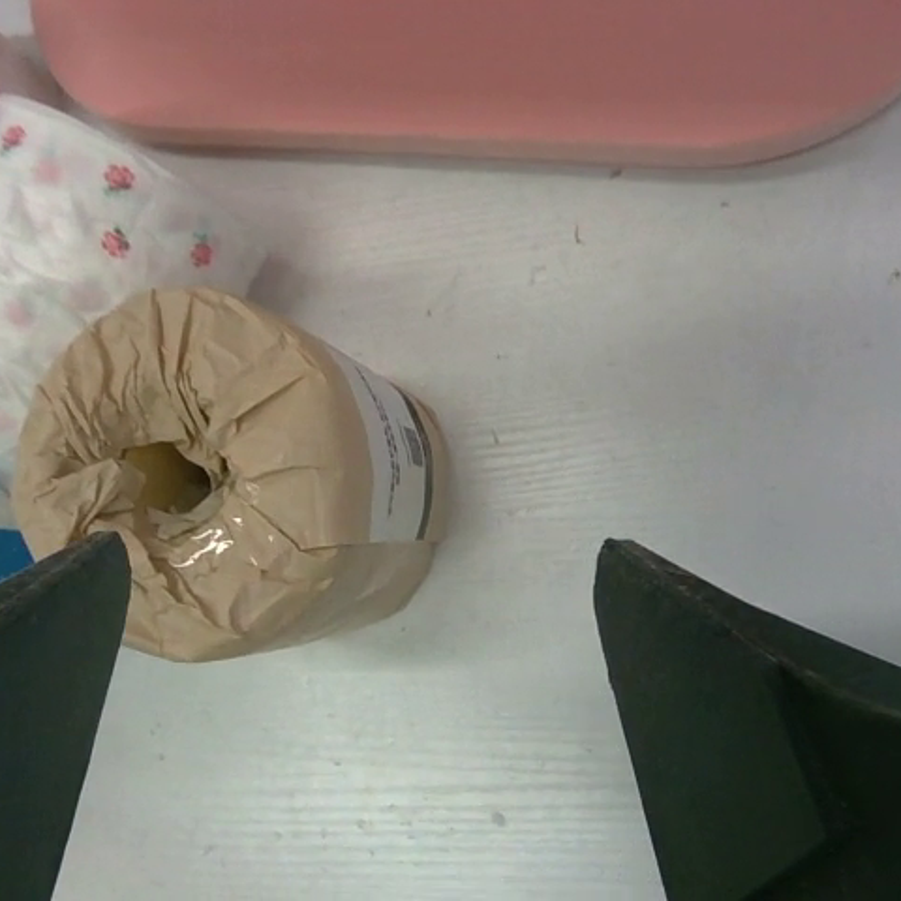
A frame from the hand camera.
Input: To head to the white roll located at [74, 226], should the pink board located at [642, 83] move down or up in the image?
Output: down
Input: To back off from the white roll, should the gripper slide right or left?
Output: right
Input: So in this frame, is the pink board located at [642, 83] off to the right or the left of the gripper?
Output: right
